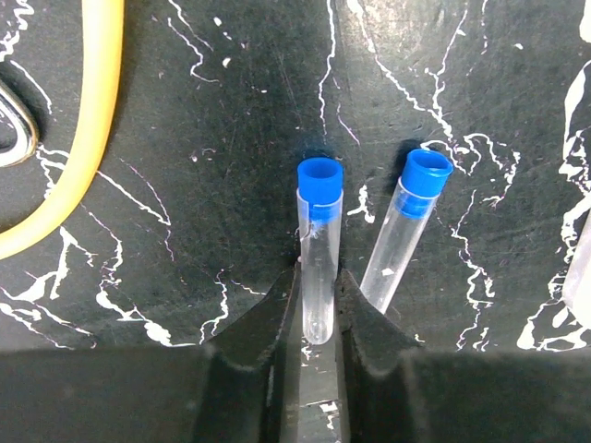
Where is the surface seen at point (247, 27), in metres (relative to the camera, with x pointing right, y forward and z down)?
(-0.011, 0.093, -0.045)

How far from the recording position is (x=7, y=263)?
138mm

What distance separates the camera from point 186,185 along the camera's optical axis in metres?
0.121

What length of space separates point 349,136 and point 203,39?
0.045 meters

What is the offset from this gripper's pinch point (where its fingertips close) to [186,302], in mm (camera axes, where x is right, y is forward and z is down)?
(-50, 7, 12)

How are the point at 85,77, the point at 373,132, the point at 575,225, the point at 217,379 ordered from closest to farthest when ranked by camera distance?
the point at 217,379 < the point at 85,77 < the point at 373,132 < the point at 575,225

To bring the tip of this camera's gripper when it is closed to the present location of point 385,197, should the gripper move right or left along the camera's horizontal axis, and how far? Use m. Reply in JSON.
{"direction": "right", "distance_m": 0.021}

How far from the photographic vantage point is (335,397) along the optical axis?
0.217 meters

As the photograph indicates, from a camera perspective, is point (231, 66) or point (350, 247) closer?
point (231, 66)

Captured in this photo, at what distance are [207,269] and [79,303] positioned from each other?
0.051 m

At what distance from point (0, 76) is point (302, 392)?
18.3cm

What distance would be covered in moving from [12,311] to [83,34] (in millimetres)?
112

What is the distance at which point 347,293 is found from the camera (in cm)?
11.2

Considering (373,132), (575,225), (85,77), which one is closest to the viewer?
(85,77)

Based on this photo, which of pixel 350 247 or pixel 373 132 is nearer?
pixel 373 132

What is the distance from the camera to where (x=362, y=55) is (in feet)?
0.323

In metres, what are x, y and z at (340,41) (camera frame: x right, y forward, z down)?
(0.011, 0.096, -0.044)

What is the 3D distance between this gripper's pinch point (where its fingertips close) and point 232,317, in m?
0.042

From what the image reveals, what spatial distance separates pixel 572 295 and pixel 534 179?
0.229ft

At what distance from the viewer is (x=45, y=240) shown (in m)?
0.132

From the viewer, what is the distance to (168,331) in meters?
0.168

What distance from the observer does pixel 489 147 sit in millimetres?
117

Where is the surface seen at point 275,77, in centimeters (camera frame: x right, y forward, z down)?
(-0.5, 10.1, -3.6)

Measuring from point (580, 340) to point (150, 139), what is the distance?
0.730 ft

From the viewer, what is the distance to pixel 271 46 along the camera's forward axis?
0.316 feet

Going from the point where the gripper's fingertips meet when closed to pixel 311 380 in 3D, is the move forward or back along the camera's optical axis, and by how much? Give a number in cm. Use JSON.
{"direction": "forward", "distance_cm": 5.3}

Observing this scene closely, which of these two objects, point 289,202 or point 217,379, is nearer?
point 217,379
